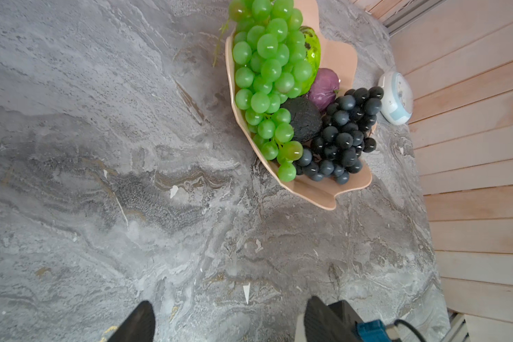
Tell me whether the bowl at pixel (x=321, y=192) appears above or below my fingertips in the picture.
above

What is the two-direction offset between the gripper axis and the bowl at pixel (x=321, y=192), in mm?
right 114, down 49

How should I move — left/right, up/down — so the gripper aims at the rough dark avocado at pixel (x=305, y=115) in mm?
right 93, up 30

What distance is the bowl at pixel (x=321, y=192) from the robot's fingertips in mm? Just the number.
216

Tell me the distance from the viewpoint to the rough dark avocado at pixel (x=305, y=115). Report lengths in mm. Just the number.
269

